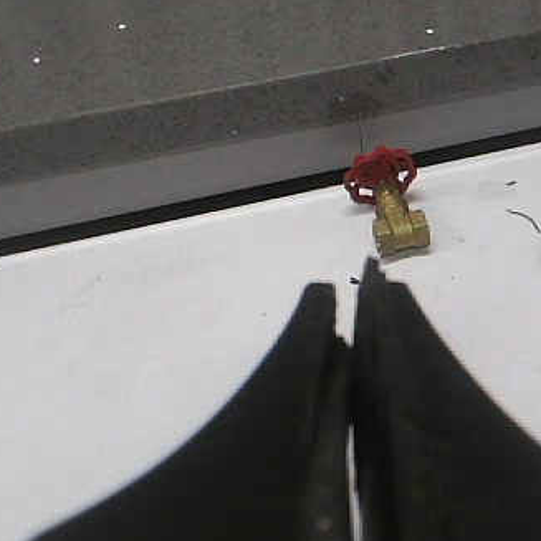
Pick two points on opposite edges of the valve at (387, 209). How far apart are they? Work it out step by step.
Actual span ≈ 7.2 cm
Opposite edges: (374, 150), (396, 251)
Apparent span = sqrt((396 - 374)^2 + (251 - 150)^2) = 103 px
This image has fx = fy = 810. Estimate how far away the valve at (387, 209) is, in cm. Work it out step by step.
Depth = focal length * actual span / apparent span = 810 * 7.2 / 103 = 56.6 cm
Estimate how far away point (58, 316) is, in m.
0.514
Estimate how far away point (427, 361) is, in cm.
9.7
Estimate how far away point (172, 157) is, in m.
0.576
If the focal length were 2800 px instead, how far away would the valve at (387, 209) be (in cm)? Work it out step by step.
Depth = focal length * actual span / apparent span = 2800 * 7.2 / 103 = 195.7 cm
